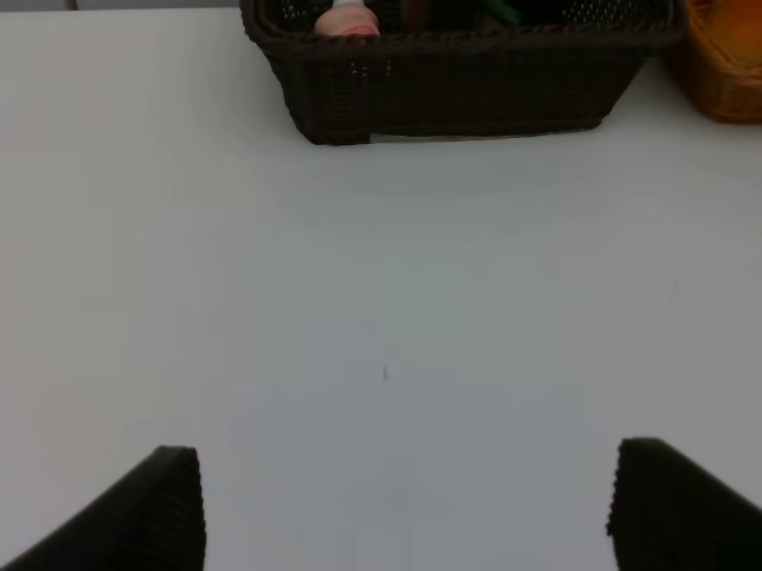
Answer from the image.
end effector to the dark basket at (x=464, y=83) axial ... 422 millimetres
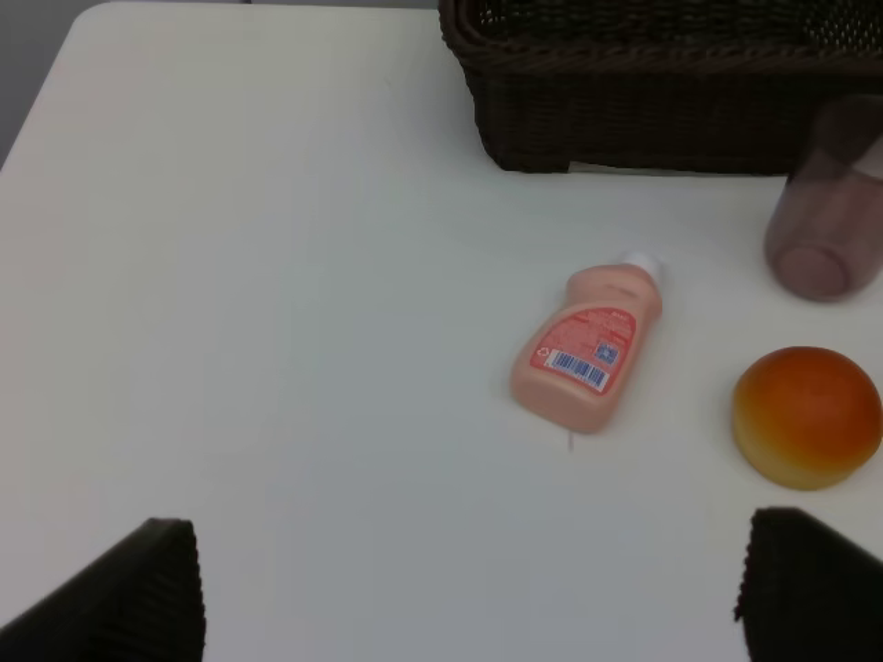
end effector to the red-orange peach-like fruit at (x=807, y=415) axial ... 247 millimetres
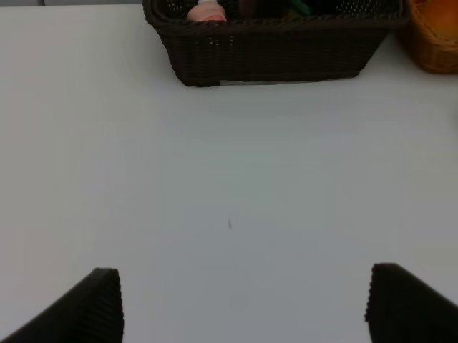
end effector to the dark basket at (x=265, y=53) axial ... 424 millimetres
